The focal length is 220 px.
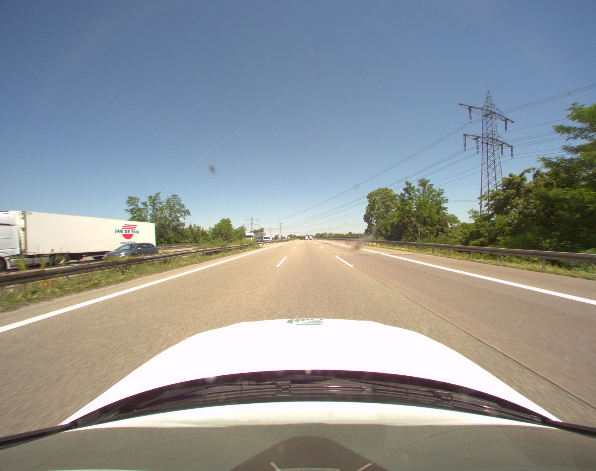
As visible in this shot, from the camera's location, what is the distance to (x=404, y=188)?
32.4 metres

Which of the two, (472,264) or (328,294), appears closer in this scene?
(328,294)

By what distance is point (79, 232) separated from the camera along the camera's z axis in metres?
19.2

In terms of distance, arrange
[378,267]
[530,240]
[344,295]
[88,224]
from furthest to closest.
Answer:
[88,224] > [530,240] > [378,267] > [344,295]

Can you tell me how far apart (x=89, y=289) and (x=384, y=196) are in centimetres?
5503

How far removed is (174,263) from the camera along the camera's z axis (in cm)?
1262

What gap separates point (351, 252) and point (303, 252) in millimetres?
4947

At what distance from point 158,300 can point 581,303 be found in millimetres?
9523

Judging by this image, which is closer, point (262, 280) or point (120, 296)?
point (120, 296)

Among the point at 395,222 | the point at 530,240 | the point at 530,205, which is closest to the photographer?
the point at 530,240

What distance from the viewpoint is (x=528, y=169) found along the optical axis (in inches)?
681

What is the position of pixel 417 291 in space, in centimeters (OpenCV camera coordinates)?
(311, 151, 600)

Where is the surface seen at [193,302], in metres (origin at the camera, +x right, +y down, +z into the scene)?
(-2.66, 1.65, 5.46)

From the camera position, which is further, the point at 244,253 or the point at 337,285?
the point at 244,253

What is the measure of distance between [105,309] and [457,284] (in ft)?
30.1

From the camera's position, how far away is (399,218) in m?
36.1

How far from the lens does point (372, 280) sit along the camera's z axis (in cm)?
775

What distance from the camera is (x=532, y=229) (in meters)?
13.6

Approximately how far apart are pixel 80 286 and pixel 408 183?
34044 mm

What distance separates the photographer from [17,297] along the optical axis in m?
5.88

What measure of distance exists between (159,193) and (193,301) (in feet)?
190

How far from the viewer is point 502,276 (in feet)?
25.9

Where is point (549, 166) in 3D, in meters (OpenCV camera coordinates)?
(14.47, -3.90, 13.03)
